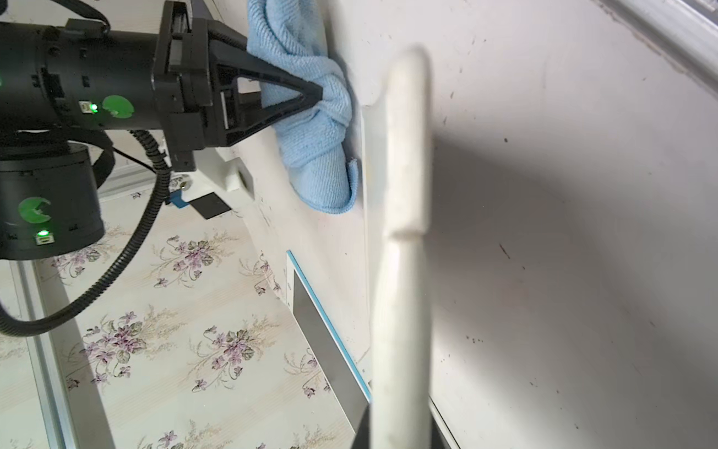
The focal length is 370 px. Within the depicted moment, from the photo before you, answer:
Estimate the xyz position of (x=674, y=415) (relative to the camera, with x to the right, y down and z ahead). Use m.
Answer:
(0.137, 0.078, 0.150)

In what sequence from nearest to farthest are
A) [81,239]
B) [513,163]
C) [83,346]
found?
[513,163], [81,239], [83,346]

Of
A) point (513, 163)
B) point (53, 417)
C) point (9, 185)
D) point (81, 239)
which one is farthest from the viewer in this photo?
point (53, 417)

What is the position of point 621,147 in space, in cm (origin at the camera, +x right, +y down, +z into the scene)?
(10.1, -2.8, 13.1)

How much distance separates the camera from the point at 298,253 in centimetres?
57.5

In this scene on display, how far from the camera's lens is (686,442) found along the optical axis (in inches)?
5.87

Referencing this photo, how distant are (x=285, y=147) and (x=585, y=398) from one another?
0.825 ft

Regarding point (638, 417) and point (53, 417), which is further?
point (53, 417)

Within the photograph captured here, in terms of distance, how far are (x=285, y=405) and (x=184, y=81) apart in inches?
25.93

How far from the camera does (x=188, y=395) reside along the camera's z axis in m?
0.734

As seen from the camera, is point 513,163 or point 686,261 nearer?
point 686,261

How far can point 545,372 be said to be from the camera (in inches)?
8.22

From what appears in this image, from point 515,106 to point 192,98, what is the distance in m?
0.179

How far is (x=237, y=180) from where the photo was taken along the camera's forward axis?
0.989ft

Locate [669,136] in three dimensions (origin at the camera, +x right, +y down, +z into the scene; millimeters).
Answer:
(108, -29, 117)

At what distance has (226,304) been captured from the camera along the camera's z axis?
829mm

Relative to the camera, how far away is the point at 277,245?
0.682 meters

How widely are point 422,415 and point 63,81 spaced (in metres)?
0.252

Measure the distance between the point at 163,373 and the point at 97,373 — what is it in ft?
0.352

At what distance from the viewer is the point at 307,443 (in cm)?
71.2

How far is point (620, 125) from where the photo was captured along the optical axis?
5.07 inches

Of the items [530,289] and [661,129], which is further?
[530,289]

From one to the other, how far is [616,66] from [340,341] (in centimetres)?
48.3
